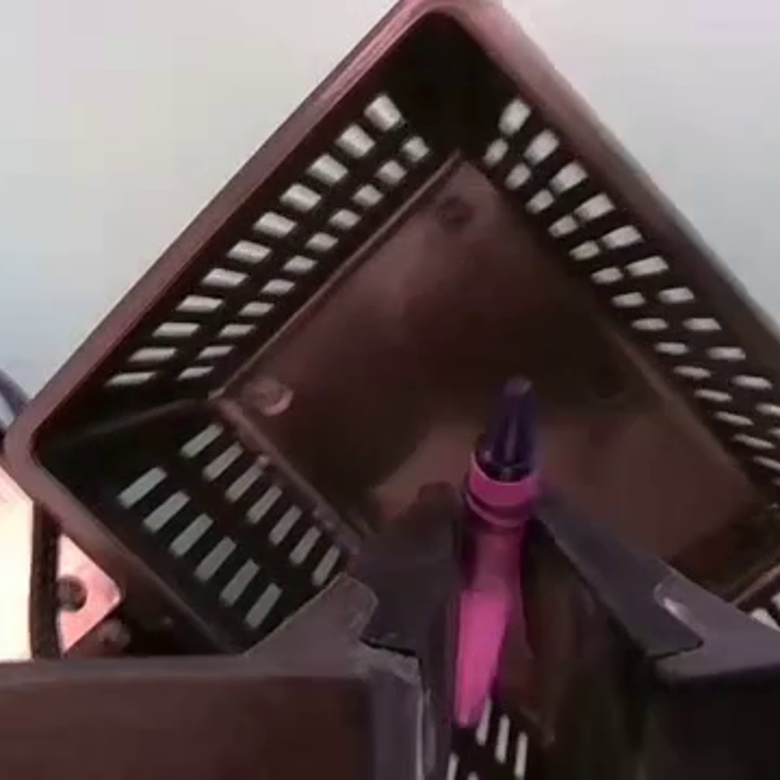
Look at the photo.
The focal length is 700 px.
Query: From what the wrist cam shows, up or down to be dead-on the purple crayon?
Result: Up.
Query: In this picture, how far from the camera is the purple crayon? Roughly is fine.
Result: ~9 centimetres.
